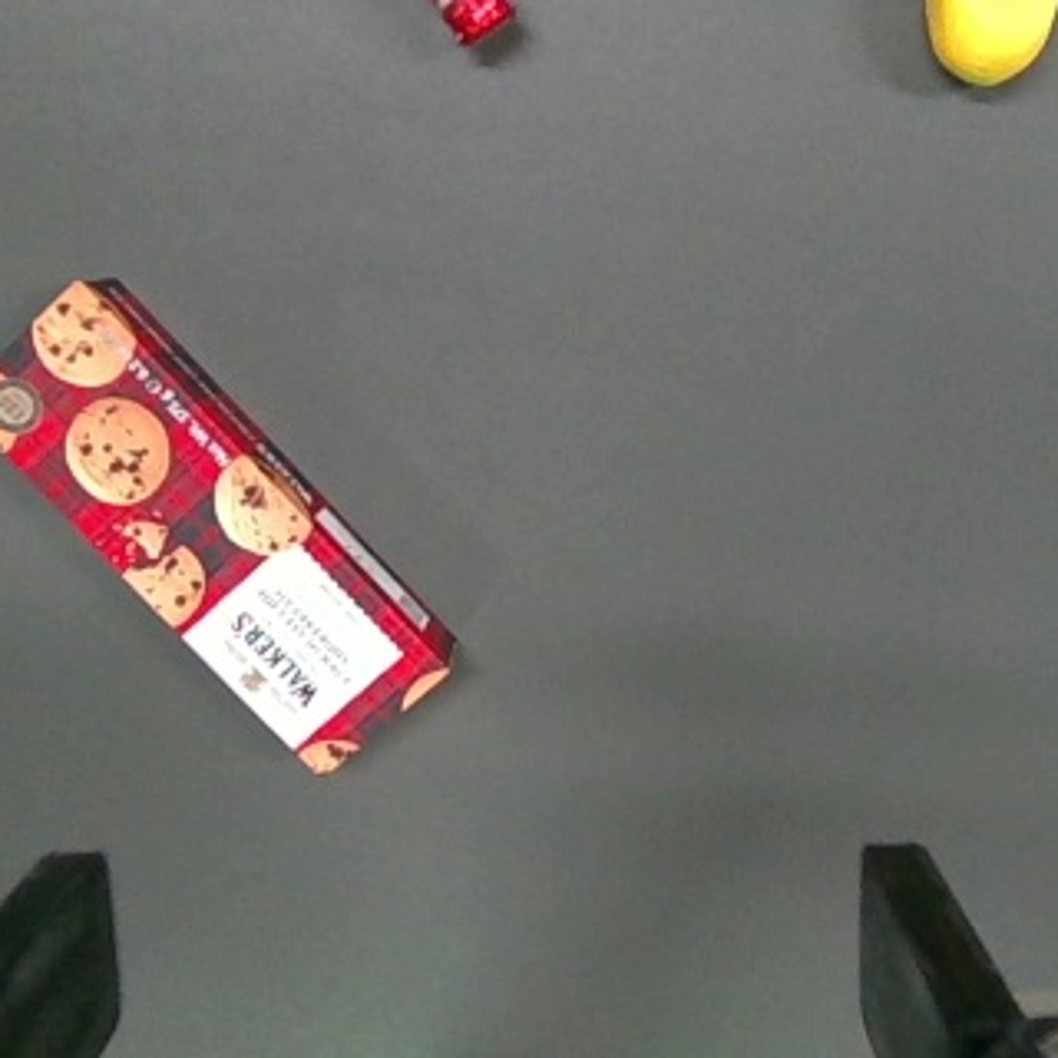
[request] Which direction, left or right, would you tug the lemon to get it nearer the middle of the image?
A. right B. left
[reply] B
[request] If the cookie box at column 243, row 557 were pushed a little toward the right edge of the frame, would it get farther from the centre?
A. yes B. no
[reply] B
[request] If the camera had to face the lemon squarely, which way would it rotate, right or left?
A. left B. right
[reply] B
